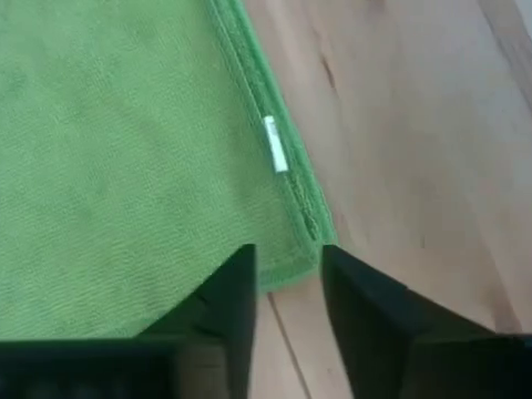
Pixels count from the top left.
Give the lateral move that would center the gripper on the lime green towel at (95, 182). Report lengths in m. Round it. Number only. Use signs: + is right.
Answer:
-0.09
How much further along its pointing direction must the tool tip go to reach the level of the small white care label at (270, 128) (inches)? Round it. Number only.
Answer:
2
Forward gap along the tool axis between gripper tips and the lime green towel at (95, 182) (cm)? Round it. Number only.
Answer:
6
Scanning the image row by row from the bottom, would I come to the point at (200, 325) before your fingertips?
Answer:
yes
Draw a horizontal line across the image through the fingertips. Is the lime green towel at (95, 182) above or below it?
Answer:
above
